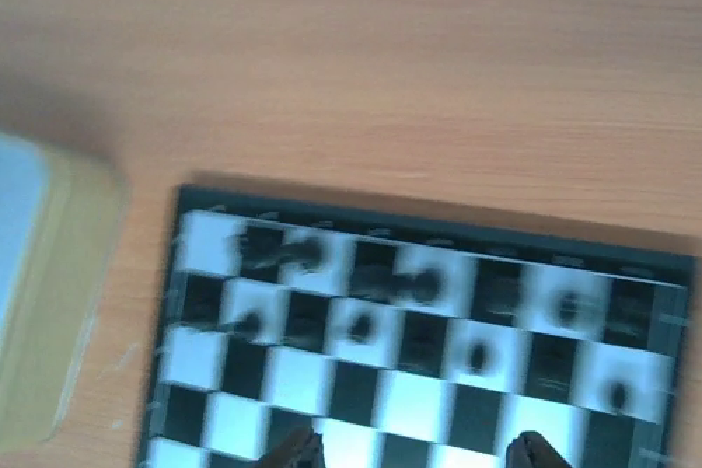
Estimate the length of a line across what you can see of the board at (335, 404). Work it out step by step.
True size ≈ 27.1 cm
Edges: (151, 378), (667, 452)
Apparent size = √((667 - 151)² + (452 - 378)²) = 521 px
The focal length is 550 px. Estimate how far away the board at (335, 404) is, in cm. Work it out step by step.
Distance = focal length · true size / apparent size = 550 · 27.1 / 521 = 28.6 cm
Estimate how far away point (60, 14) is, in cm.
34.8
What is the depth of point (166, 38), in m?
0.33
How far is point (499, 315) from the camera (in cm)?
26.7
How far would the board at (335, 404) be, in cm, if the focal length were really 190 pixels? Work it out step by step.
Distance = focal length · true size / apparent size = 190 · 27.1 / 521 = 9.9 cm
